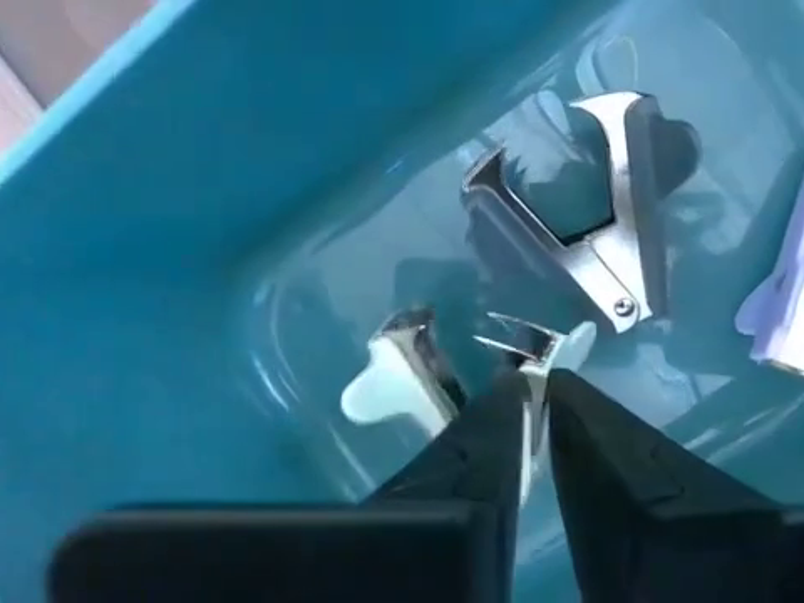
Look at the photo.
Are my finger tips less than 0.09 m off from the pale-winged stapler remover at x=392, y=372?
Yes
